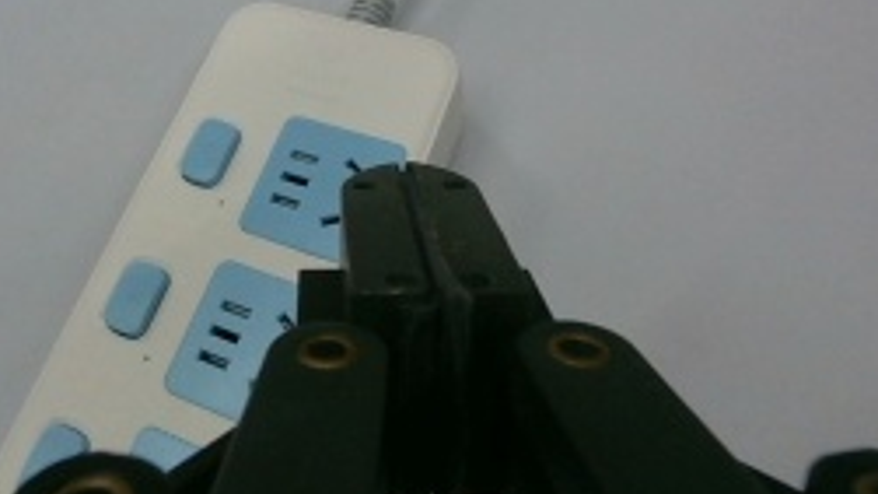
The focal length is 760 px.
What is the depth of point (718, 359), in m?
0.189
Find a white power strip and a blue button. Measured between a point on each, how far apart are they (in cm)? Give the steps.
White power strip: pixel (323, 96), depth ≈ 20.4 cm
Blue button: pixel (138, 289), depth ≈ 18.8 cm
Offset across the image ≈ 6.7 cm
Depth offset = 20.4 − 18.8 = 1.6 cm
Straight-line distance = √(offset across the image² + depth offset²) = √(6.7² + 1.6²) = 6.9 cm
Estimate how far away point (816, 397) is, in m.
0.182
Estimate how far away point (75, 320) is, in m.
0.190
